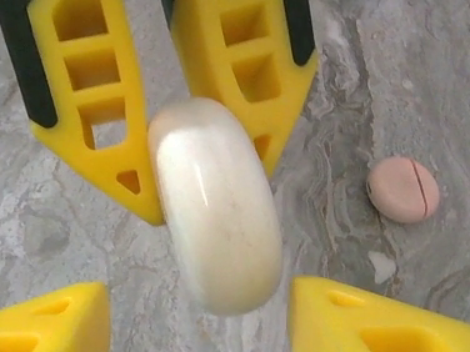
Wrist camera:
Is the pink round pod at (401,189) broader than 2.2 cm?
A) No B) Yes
B) Yes
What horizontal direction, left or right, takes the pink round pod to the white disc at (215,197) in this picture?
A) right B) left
B) left
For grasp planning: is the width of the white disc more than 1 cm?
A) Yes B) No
A) Yes
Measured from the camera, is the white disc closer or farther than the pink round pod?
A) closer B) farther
A) closer
